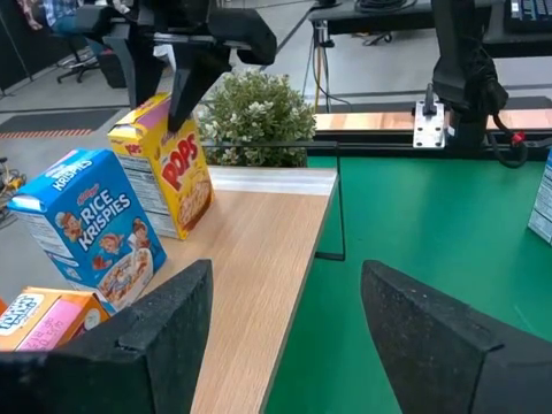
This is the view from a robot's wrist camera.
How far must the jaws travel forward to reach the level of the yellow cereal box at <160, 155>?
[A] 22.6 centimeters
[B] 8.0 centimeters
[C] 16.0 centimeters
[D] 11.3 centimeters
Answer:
A
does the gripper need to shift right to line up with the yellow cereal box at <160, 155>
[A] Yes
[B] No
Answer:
B
